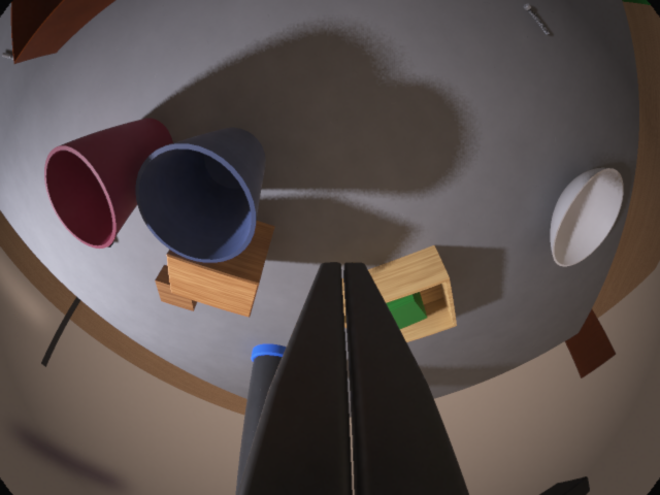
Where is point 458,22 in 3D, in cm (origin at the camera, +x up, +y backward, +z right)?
(18.0, -12.2, 10.2)

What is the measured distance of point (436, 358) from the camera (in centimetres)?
47.8

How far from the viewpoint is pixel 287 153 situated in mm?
204

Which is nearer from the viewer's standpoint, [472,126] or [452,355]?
[472,126]

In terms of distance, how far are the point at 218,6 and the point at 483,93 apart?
231mm

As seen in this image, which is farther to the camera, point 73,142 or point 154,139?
point 154,139

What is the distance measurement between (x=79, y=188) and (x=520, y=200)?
44.4 centimetres

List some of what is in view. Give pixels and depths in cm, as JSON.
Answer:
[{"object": "block", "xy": [223, 277], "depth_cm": 18.7}, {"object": "cup", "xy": [203, 194], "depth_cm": 19.8}, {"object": "bin", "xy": [414, 279], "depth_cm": 25.2}, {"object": "bowl", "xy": [585, 215], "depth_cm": 22.6}]

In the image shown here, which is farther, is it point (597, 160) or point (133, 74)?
point (597, 160)

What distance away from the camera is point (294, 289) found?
0.318 metres

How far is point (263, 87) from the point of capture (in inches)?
6.52

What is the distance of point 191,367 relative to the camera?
21.14 inches

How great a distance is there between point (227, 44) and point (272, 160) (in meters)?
0.111

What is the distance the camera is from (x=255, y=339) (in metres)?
0.409

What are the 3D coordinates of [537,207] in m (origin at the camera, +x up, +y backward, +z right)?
(0.049, -0.232, 0.257)

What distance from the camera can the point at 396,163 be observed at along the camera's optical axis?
210 millimetres

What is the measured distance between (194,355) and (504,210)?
0.635 m

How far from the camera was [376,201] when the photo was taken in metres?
0.236
